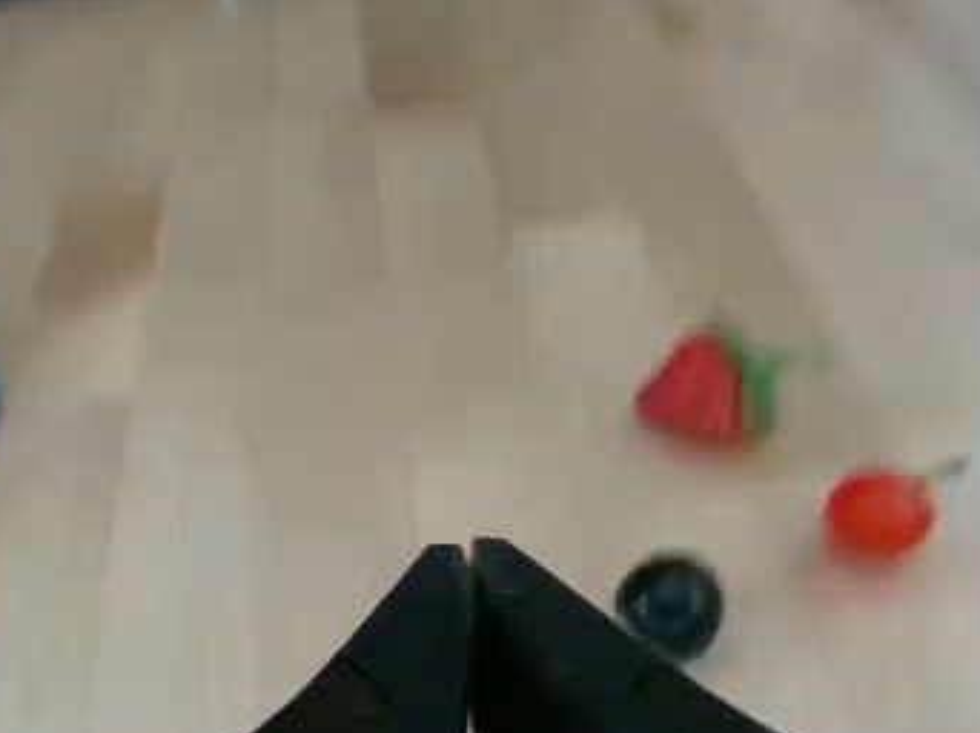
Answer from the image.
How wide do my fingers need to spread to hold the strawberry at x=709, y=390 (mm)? 35 mm
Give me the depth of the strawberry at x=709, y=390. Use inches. 10.2 in
